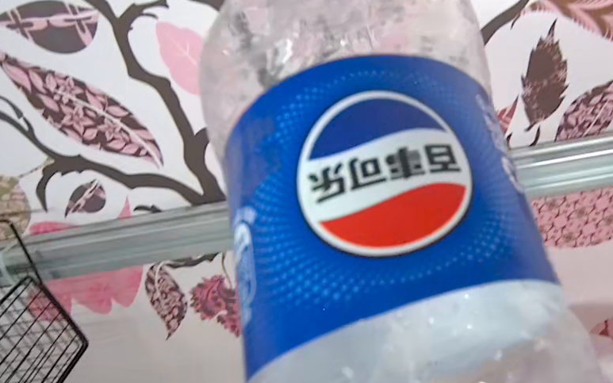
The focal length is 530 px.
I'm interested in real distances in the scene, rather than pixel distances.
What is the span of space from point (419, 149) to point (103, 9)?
0.406 meters

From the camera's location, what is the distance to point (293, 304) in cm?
7.7

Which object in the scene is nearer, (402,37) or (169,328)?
(402,37)

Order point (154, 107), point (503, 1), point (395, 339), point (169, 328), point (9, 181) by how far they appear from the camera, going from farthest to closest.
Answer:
1. point (169, 328)
2. point (9, 181)
3. point (154, 107)
4. point (503, 1)
5. point (395, 339)

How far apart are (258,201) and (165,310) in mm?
544

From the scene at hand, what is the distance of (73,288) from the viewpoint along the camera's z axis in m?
0.615

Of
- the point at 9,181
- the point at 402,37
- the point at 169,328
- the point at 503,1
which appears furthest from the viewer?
the point at 169,328

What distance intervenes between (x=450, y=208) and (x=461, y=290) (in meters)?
0.012

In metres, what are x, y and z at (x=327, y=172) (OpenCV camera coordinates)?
(0.004, -0.003, 0.082)

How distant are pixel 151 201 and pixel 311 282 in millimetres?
472

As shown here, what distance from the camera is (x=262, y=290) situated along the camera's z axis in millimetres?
83

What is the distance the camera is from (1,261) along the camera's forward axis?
54.6cm

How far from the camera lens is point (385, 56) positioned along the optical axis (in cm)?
9.0

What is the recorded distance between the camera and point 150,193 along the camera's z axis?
0.525 m

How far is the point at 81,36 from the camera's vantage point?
1.490 ft

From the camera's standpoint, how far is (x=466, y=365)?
6.6cm

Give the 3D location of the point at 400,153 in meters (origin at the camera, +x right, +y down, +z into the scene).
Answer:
(0.014, -0.005, 0.080)

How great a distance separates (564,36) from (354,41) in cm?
32.2

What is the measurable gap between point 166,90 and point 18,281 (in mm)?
196

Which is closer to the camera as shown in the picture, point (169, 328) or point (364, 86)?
point (364, 86)

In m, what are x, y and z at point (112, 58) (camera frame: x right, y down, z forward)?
(-0.137, -0.095, 0.458)

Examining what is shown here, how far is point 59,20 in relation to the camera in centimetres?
45.2
